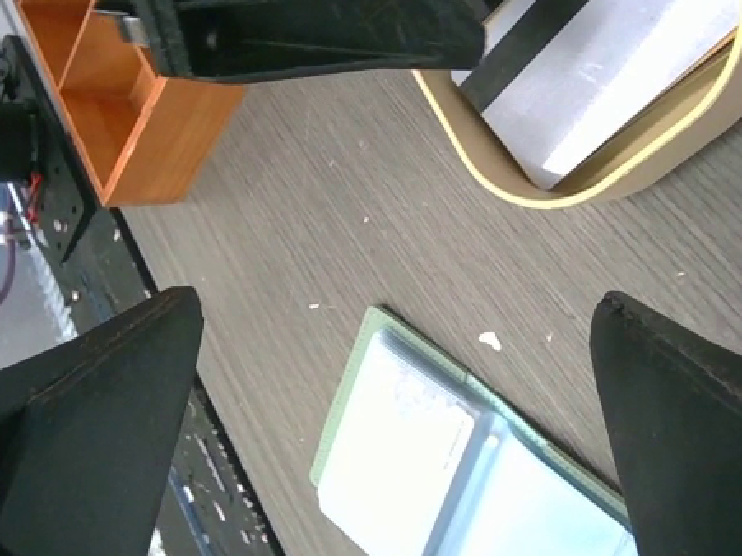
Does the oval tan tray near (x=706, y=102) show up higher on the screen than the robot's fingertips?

yes

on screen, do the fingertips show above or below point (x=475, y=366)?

above

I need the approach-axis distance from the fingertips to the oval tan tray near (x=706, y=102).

approx. 5.9 centimeters

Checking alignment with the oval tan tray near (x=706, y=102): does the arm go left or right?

right

